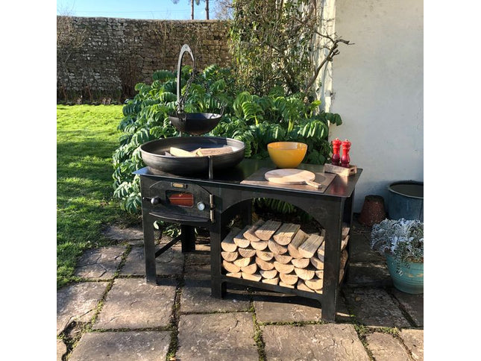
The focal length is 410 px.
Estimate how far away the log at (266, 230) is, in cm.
266.6
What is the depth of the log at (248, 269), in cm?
265.6
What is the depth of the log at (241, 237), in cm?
266.0
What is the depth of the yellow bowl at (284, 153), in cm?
281.2
